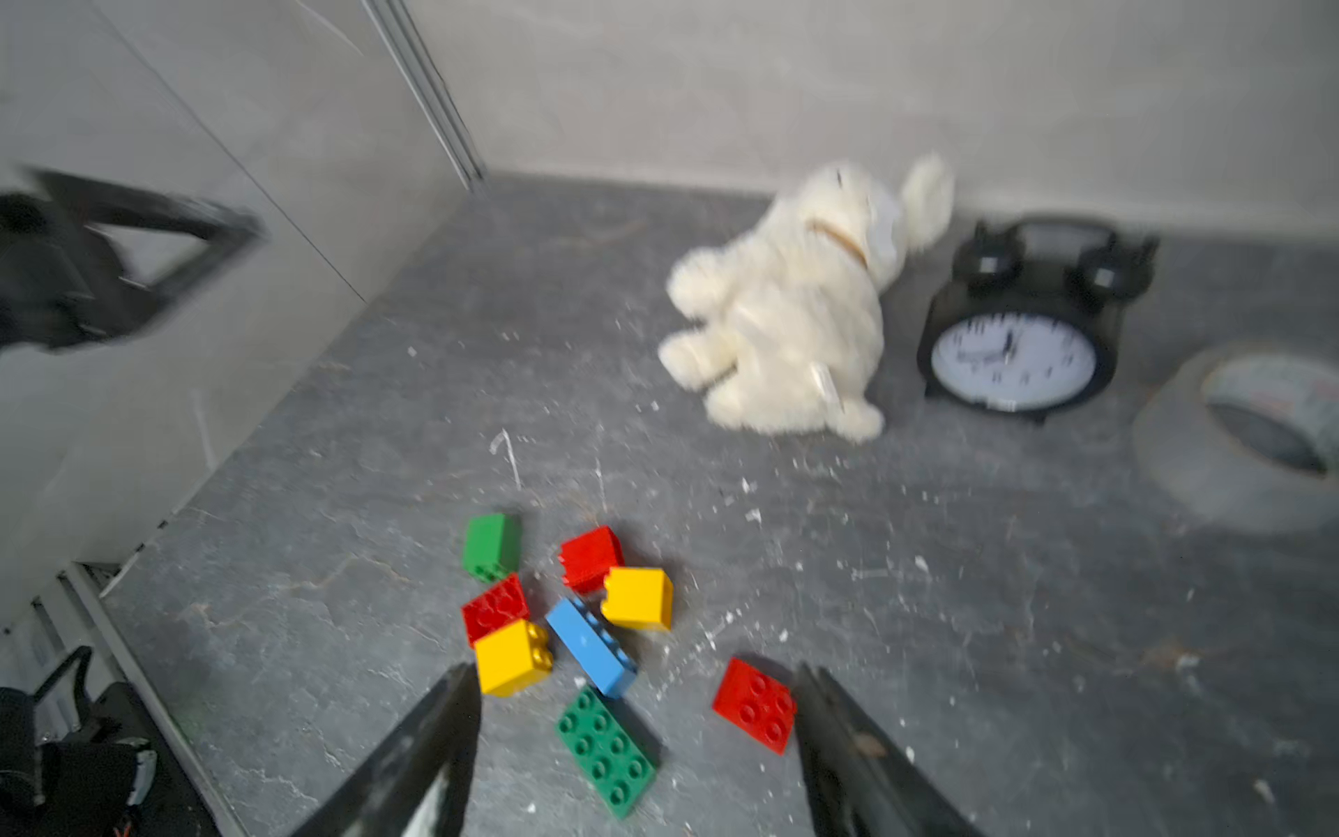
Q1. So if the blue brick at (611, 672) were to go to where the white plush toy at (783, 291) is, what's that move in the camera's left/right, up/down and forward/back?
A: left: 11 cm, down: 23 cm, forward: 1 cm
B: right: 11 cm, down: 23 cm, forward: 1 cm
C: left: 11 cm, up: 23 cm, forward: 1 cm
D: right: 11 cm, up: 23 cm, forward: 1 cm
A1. D

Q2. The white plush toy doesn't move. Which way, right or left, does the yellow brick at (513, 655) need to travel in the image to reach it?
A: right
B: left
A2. A

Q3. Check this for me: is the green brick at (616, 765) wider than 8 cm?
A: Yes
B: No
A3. B

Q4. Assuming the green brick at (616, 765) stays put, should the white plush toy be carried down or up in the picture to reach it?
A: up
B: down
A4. B

